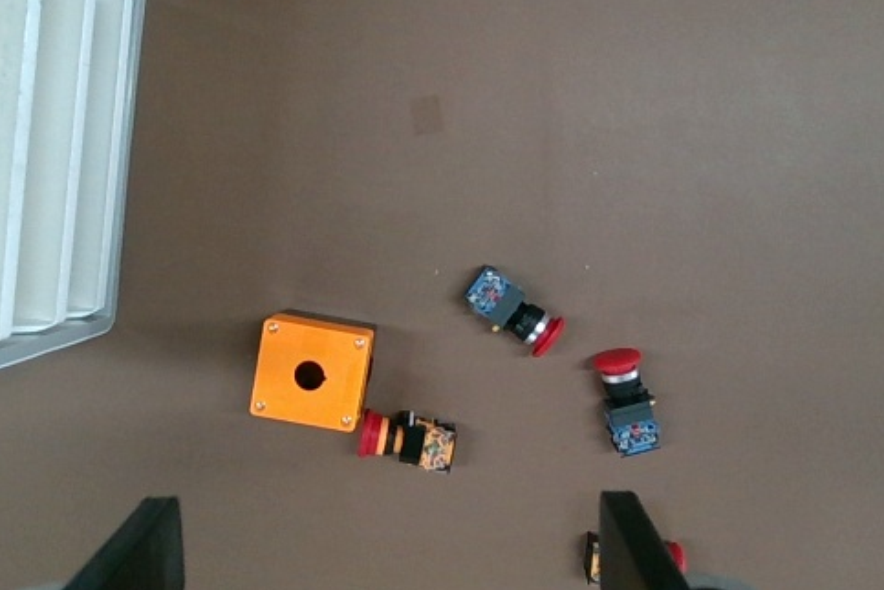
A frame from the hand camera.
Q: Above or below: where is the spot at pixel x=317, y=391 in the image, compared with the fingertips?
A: Above.
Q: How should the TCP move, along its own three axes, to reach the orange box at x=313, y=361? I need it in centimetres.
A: left 8.1; down 5.5; forward 34.6
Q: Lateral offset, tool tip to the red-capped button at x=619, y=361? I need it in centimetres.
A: right 14.9
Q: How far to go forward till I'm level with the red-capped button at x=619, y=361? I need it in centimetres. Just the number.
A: 37.9
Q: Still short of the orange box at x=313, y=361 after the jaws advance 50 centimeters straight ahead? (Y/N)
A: N.
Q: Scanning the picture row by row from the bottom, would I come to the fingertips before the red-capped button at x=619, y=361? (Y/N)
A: Y.
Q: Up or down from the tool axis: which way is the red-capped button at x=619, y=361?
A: down
